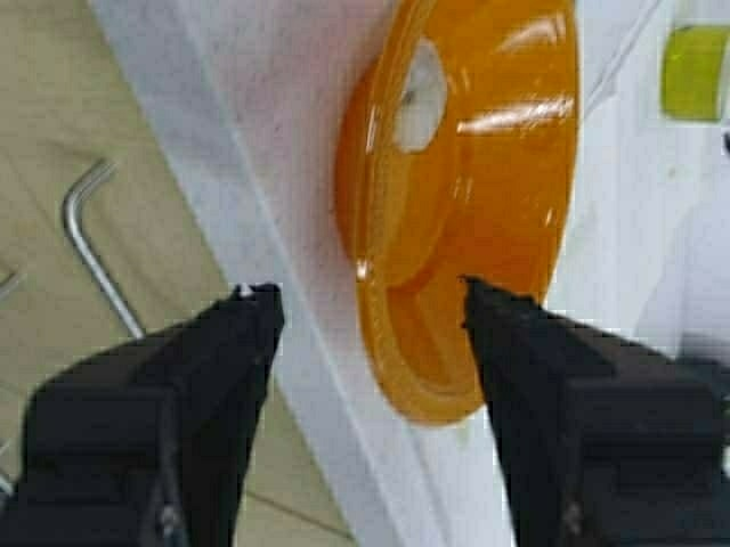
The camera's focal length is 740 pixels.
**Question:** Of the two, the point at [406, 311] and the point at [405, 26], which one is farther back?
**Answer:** the point at [406, 311]

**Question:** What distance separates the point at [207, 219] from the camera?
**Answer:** ~22.6 cm

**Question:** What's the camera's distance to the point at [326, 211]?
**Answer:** ~23.9 cm

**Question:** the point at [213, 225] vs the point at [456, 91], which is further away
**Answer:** the point at [456, 91]

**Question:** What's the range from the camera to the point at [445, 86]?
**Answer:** ~29.6 cm

